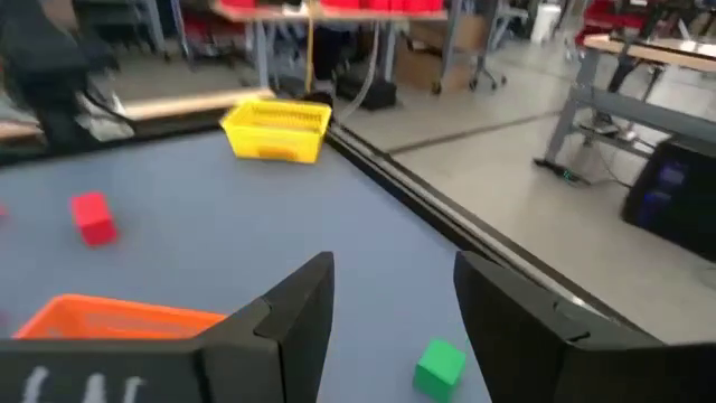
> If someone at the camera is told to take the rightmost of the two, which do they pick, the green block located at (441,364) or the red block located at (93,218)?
the green block
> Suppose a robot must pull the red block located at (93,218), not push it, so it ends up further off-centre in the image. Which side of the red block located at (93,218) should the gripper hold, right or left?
left
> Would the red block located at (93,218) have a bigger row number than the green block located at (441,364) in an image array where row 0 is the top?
no
